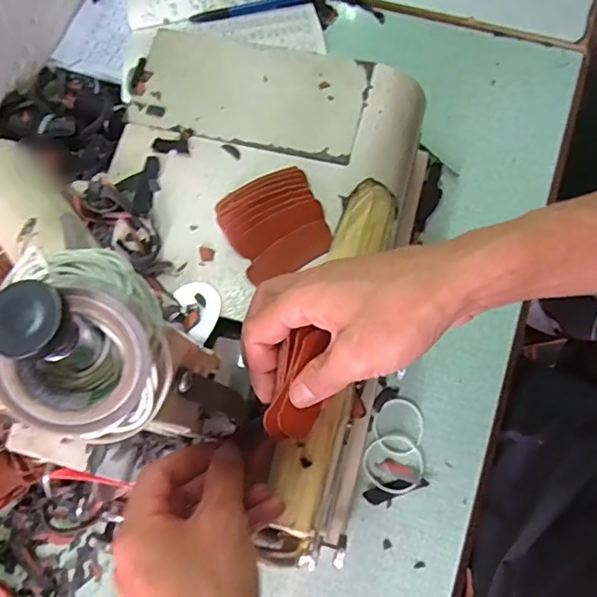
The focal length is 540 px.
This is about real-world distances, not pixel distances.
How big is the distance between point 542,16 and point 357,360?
50.9cm

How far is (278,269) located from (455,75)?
33.9 cm

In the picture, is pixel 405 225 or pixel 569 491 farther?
pixel 405 225

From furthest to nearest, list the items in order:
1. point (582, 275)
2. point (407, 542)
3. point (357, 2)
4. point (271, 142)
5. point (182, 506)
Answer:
1. point (357, 2)
2. point (407, 542)
3. point (271, 142)
4. point (182, 506)
5. point (582, 275)

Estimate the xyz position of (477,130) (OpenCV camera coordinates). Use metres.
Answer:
(0.183, -0.171, 0.556)

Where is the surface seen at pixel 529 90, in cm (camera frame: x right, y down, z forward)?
(23.8, -21.5, 56.1)

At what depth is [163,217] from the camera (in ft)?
1.308

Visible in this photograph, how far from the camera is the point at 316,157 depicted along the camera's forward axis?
402 millimetres

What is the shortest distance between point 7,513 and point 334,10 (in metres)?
0.603

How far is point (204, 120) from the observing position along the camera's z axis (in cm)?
41.7

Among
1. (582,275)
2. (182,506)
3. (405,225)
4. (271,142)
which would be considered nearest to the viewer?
(582,275)

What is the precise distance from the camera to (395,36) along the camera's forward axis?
0.587m

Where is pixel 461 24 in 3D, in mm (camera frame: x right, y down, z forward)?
(176, -295, 586)

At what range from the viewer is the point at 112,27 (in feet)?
1.979

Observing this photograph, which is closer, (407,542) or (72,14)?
(407,542)

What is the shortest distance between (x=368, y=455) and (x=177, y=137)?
1.021 ft

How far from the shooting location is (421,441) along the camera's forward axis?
48.4cm

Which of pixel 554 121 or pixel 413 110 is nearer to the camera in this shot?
pixel 413 110

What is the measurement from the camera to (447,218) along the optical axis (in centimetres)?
53.7

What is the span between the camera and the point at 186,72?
1.406 ft

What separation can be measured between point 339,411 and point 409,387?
149 mm

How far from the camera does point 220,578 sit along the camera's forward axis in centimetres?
26.0

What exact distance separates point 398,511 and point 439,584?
0.212 feet
